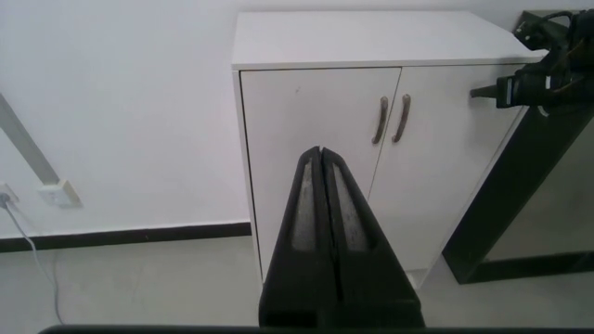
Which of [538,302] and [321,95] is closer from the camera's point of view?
[321,95]

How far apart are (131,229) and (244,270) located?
40.7 centimetres

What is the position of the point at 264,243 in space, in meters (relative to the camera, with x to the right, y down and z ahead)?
(-0.073, 0.173, 0.713)

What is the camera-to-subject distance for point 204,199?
0.978 m

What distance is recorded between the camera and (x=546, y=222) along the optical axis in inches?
32.19

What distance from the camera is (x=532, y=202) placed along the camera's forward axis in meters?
0.731

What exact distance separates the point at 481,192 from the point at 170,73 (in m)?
0.873

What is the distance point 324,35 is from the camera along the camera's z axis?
0.517m

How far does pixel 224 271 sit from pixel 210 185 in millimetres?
305

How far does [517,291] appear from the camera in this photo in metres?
1.024

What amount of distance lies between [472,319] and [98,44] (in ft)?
4.145

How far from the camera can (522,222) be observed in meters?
0.791

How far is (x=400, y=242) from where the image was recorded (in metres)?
0.793

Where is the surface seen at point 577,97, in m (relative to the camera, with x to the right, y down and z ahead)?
(0.380, -0.097, 0.410)

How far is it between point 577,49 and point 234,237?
1007mm

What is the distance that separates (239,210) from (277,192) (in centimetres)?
46.7

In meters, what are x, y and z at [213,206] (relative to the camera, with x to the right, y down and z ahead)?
(-0.275, 0.121, 1.007)

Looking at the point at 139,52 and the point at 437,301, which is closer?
the point at 139,52

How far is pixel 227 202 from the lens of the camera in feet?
3.289

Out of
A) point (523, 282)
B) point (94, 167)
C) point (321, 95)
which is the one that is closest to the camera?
point (321, 95)

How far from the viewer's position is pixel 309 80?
17.80 inches

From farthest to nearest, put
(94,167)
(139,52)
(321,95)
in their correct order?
(94,167), (139,52), (321,95)

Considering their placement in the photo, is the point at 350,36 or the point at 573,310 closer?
the point at 350,36
